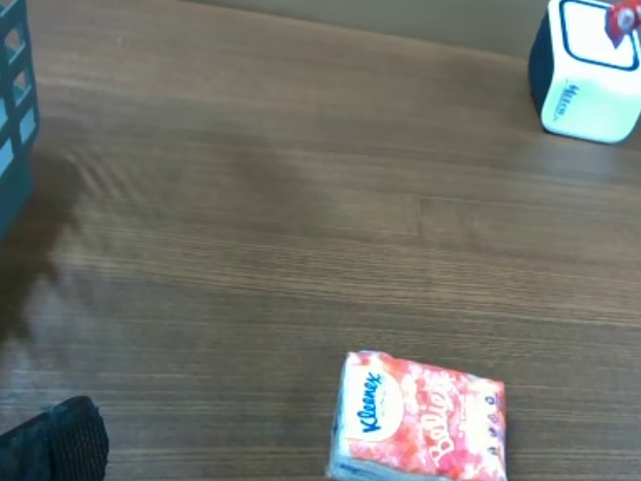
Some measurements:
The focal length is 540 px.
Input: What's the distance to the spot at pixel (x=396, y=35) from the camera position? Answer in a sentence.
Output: From the viewpoint of this photo, the spot at pixel (x=396, y=35) is 58.3 cm away.
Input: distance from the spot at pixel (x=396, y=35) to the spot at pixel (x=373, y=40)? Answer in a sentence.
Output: Measured point to point, the spot at pixel (x=396, y=35) and the spot at pixel (x=373, y=40) are 3.8 cm apart.
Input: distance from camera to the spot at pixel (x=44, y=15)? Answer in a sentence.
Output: The depth at the spot at pixel (x=44, y=15) is 50.2 cm.
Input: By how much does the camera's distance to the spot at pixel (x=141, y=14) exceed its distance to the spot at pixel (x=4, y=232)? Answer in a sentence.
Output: Relative to the spot at pixel (x=4, y=232), the spot at pixel (x=141, y=14) is further back by 22.3 cm.
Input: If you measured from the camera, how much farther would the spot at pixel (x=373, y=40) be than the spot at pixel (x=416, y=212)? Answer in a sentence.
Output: The extra depth of the spot at pixel (x=373, y=40) over the spot at pixel (x=416, y=212) is 19.4 cm.
